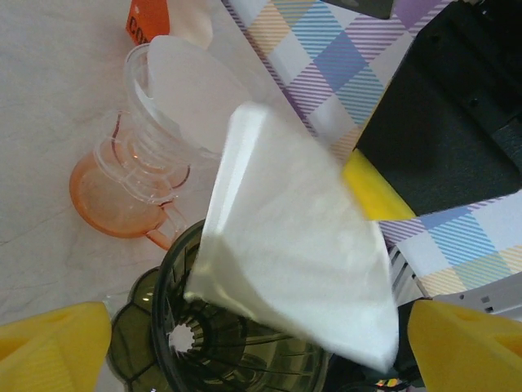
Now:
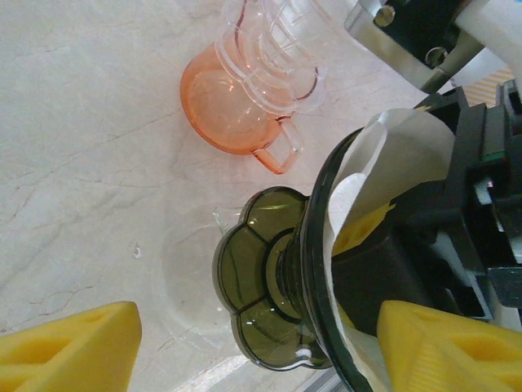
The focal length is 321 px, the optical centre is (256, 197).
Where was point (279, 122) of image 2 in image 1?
[162, 207]
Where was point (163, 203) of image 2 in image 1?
[61, 297]
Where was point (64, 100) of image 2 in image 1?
out of view
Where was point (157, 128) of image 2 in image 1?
[49, 227]
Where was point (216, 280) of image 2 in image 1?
[109, 358]
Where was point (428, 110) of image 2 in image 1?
moved
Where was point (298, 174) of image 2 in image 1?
hidden
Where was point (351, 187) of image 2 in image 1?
moved
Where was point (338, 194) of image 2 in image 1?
moved
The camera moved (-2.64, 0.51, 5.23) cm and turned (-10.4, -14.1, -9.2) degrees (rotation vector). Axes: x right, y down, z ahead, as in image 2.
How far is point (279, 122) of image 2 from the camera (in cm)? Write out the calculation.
Match in image 1: (162, 207)
Lens distortion: small
Corrected for the turn = (162, 207) rotated by (10.4, 14.1, 9.2) degrees = (247, 140)
Disparity in x = 247 − 279 = -32 px
Pixels from centre = 247 − 256 = -9 px
Depth = (focal length × move right − pixels from centre × move ahead) ÷ disparity = (321 × (-2.64) − (-9) × 5.23) ÷ (-32) = (-847.44 − (-47.07)) ÷ (-32) = -800.37 ÷ (-32) = 25.0 cm
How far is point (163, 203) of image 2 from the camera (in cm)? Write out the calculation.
Match in image 1: (61, 297)
Lens distortion: small
Corrected for the turn = (61, 297) rotated by (10.4, 14.1, 9.2) degrees = (154, 207)
Disparity in x = 154 − 163 = -9 px, too small to triangulate
Estimated depth ≈ 25.9 cm
